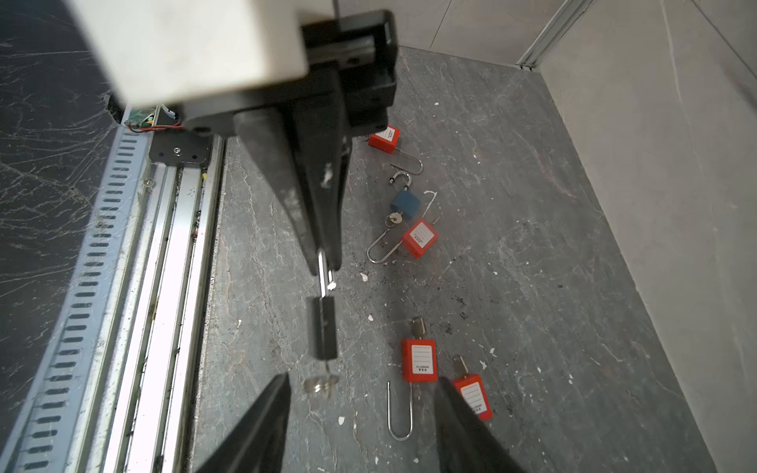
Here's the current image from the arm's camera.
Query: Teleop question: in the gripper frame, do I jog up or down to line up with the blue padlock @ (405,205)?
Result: In the end effector's frame, pointing straight at the blue padlock @ (405,205) requires the gripper to move down.
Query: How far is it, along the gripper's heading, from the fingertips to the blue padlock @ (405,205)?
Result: About 32.9 cm along the axis.
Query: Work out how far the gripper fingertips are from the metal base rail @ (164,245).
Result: Something like 34.5 cm.
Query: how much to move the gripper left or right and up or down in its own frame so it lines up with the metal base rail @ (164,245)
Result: Move the gripper 24.3 cm to the left and 7.1 cm down.
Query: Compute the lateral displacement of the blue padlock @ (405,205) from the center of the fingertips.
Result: Maybe 7.2 cm to the right.
